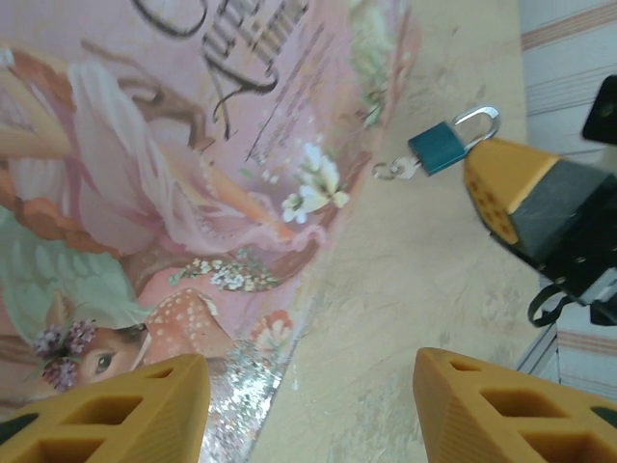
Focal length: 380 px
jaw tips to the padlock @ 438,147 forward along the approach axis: 14 cm
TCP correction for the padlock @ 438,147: right 7 cm; up 2 cm
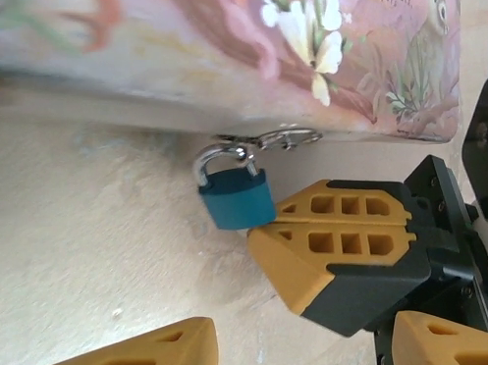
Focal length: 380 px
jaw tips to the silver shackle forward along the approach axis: 5 cm
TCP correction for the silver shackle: left 2 cm; up 3 cm
